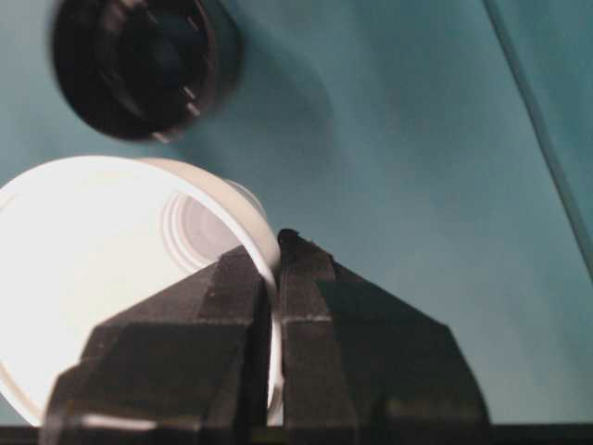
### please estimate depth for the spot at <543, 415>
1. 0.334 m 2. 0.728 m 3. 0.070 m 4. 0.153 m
1

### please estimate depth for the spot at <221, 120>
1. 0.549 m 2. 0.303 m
2

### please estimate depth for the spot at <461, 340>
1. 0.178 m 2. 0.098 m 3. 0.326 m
3

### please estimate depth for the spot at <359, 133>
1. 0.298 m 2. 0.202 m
1

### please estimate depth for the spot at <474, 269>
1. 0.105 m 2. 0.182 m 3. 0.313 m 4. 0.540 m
3

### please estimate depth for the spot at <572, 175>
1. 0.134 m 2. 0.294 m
2

